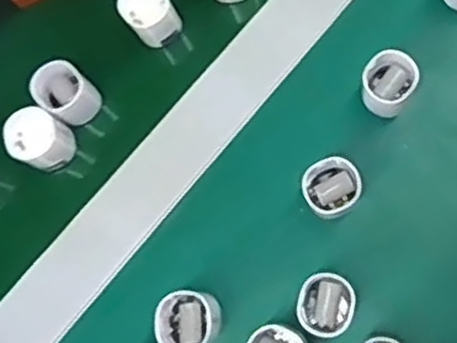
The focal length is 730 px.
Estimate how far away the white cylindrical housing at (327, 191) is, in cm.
40.5
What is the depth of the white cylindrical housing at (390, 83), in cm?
42.1
